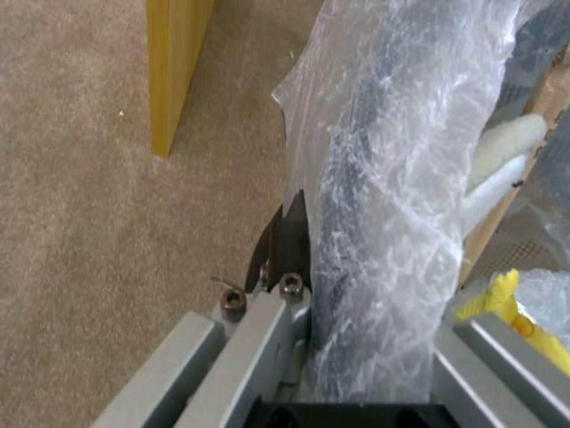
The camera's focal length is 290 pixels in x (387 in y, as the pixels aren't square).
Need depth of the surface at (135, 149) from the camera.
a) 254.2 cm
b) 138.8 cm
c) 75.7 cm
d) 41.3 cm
d
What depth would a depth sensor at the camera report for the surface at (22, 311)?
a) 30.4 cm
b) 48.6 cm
a
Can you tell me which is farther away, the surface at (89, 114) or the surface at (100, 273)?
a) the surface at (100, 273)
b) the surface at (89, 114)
b
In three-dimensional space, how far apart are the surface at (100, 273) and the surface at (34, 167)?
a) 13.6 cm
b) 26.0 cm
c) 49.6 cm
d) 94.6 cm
a
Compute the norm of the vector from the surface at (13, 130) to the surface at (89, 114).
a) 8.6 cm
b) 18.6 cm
a
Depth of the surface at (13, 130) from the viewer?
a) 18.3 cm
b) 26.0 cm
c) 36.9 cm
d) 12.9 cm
c
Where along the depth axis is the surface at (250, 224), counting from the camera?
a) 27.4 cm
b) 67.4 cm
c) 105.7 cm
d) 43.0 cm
d
